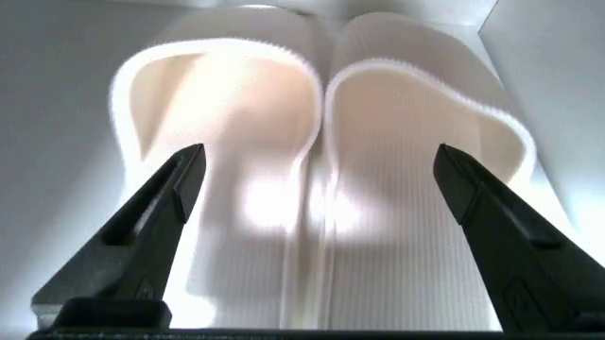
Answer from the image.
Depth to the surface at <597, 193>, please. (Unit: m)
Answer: ~0.163 m
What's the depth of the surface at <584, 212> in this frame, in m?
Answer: ~0.171 m
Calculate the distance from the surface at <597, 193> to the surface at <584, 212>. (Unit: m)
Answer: ~0.014 m
